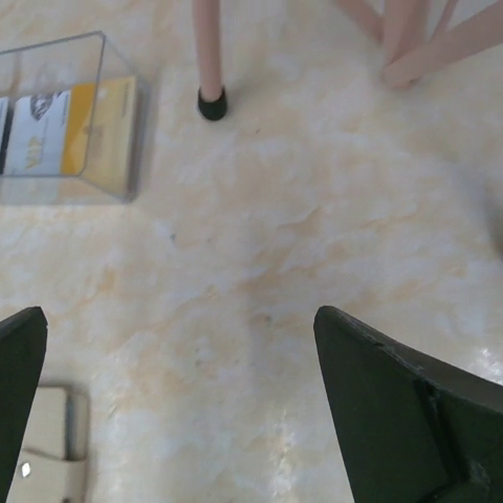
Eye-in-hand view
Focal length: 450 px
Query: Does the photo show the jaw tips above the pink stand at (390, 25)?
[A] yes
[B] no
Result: B
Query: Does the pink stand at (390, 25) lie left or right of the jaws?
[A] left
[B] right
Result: B
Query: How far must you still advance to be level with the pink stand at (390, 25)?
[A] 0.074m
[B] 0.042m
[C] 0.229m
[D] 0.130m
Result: D
